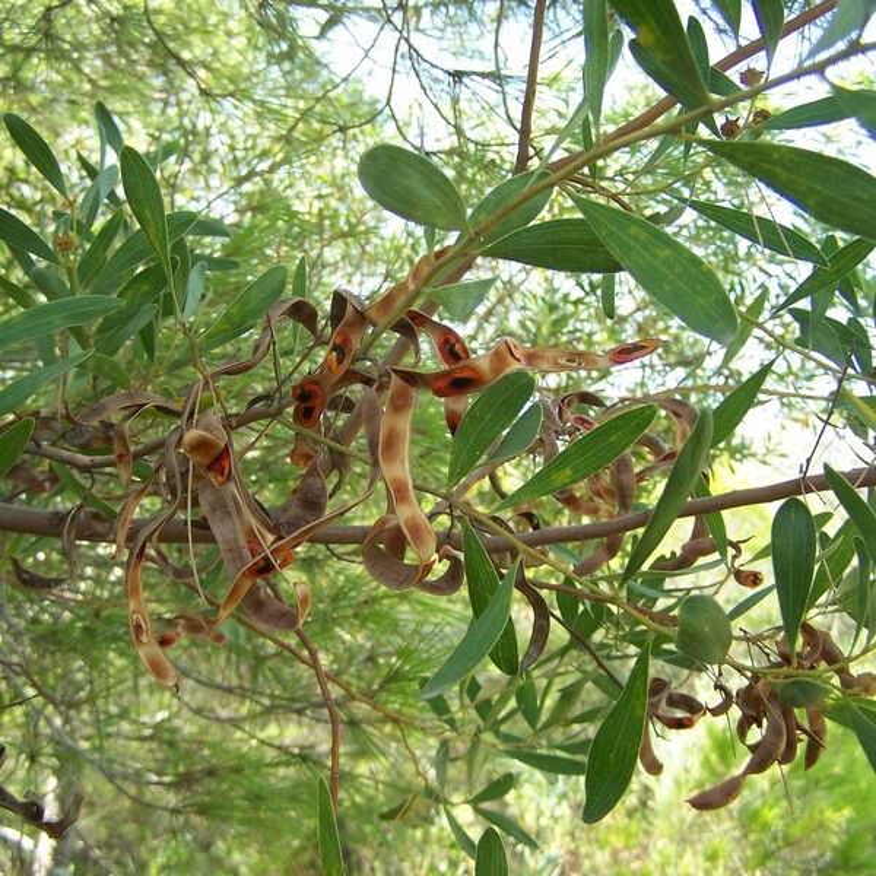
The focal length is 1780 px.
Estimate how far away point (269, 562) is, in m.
0.64
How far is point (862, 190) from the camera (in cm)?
54.6
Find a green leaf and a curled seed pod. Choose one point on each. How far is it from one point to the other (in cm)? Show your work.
Green leaf: pixel (616, 745), depth ≈ 66.4 cm
Curled seed pod: pixel (768, 743), depth ≈ 74.5 cm
Difference across the image ≈ 7.3 cm
Depth difference = 74.5 - 66.4 = 8.1 cm
Distance = sqrt(difference across the image^2 + depth difference^2) = sqrt(7.3^2 + 8.1^2) = 10.9 cm
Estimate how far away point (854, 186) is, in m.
0.55
